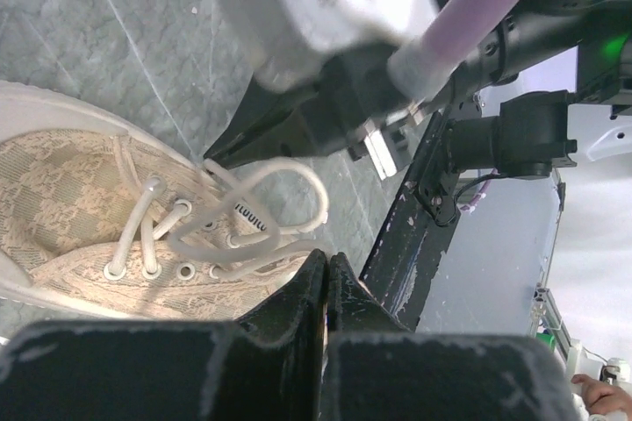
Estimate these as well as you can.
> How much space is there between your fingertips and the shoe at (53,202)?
126 millimetres
